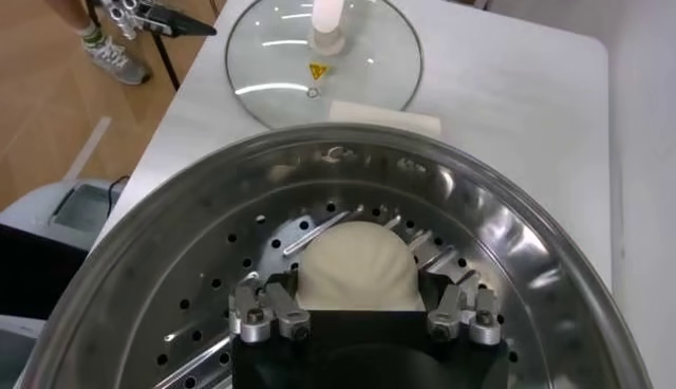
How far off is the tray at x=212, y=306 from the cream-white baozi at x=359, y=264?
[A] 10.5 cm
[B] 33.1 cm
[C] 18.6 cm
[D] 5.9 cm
A
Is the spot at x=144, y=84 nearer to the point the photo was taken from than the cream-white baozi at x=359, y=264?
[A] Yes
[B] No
B
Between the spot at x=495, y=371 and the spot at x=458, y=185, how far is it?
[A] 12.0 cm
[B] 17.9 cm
A
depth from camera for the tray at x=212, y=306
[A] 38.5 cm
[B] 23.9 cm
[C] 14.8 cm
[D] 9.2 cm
B
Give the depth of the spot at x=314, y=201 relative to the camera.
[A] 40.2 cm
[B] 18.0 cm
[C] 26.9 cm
C
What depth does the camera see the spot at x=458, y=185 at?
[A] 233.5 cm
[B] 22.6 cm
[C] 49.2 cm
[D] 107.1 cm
B
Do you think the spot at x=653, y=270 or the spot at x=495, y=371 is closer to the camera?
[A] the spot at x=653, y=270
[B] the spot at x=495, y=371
B
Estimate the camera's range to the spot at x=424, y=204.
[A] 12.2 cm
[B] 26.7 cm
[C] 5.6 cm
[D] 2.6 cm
B
